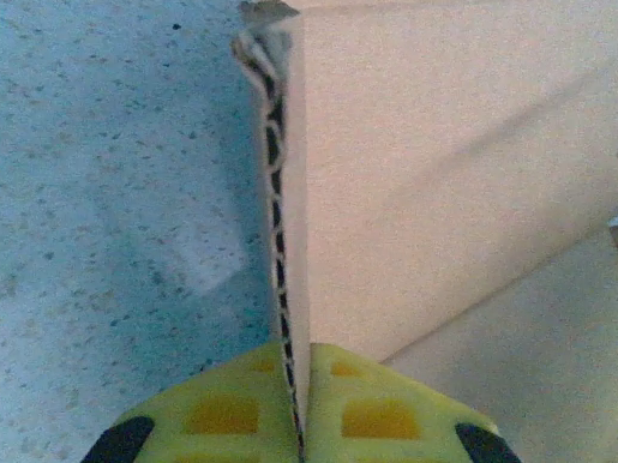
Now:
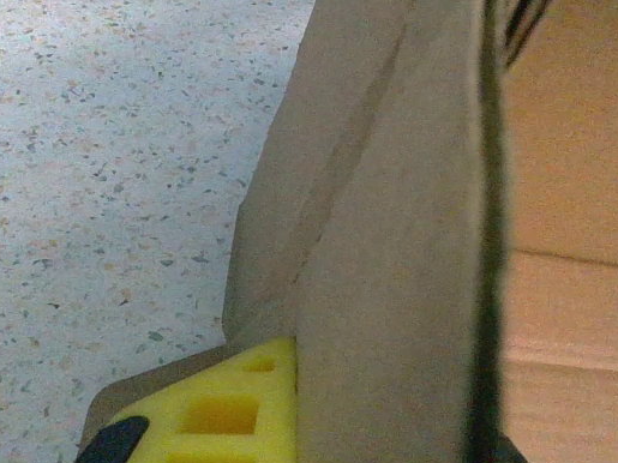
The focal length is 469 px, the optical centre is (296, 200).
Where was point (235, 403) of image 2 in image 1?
moved
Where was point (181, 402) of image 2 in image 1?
on the gripper
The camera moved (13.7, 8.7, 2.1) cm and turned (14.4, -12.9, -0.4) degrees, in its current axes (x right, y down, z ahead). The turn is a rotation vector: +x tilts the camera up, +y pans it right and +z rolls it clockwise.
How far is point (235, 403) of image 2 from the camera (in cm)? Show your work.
In image 1: it moved, so can't triangulate
Depth by eye ~ 7.0 cm
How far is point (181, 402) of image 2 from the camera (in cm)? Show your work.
In image 1: it moves with the camera, so can't triangulate
Depth by eye ~ 6.7 cm
